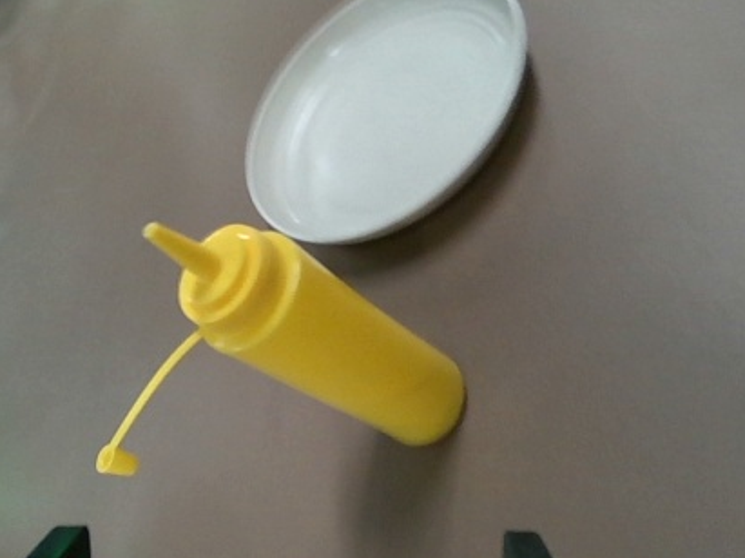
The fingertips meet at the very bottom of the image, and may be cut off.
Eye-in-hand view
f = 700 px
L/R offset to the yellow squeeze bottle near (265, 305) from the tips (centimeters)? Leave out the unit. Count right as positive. -1.6
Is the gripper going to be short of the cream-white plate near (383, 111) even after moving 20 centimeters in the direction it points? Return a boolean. true
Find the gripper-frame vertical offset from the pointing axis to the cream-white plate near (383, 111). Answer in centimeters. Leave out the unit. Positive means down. -14.0
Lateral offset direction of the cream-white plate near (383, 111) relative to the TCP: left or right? right
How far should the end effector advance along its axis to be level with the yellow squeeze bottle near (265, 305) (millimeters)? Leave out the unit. 72
